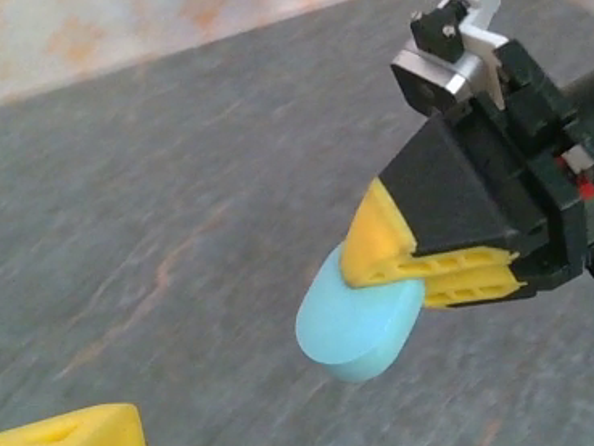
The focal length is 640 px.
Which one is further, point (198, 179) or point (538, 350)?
point (198, 179)

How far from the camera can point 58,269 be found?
496 mm

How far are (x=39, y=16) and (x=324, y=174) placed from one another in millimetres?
313

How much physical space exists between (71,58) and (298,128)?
24.6cm

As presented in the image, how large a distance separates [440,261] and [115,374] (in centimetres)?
28.0

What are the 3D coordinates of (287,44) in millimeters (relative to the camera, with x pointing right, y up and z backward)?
(-10, 205, -719)

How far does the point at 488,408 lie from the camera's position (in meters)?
0.414

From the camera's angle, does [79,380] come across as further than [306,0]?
No

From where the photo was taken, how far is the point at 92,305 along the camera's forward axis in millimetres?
474

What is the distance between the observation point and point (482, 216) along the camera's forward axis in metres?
0.215

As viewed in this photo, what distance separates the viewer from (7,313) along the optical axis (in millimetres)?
471

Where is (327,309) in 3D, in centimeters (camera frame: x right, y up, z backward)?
(1.2, -3.4, -24.9)

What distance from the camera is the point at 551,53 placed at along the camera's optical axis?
714 millimetres

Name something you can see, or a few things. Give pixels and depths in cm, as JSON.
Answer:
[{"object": "light blue charging case", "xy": [359, 319], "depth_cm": 24.0}]

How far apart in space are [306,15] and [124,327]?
46.7 cm

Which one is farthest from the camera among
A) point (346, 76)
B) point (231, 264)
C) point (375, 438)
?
point (346, 76)

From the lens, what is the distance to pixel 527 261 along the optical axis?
0.814ft

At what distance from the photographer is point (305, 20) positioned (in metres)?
0.758
